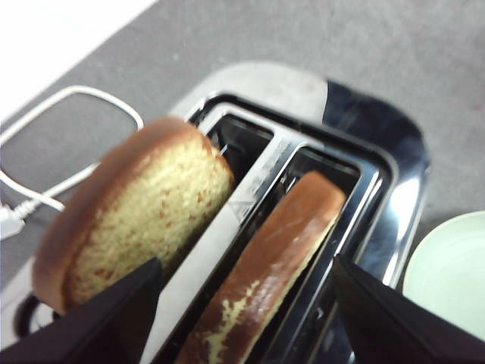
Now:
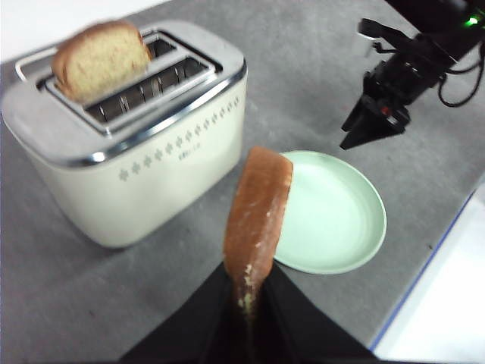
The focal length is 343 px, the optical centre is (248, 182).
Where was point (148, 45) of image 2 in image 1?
[210, 136]
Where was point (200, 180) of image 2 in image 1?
hidden
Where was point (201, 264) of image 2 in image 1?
out of view
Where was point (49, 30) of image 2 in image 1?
[22, 83]
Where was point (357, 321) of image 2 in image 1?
out of view
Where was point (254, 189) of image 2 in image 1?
moved
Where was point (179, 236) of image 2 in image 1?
out of view
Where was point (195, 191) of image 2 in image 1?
hidden
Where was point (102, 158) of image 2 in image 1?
out of view
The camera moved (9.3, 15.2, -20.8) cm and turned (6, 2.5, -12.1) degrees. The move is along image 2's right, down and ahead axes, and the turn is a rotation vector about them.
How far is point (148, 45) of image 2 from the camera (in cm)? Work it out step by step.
In image 1: (210, 136)
Lens distortion: small
Corrected for the turn = (210, 136) rotated by (-6, -2.5, 12.1) degrees = (202, 163)
Disparity in y = 163 − 45 = 118 px
Pixels from centre = 163 − 182 = -19 px
Depth = (focal length × move down − pixels from centre × move ahead) ÷ disparity = (343 × 15.2 − (-19) × (-20.8)) ÷ 118 = (5213.6 − 395.2) ÷ 118 = 4818.4 ÷ 118 = 40.8 cm
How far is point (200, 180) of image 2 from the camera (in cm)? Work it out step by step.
In image 1: hidden, so can't triangulate
Estimated depth ≈ 45.4 cm
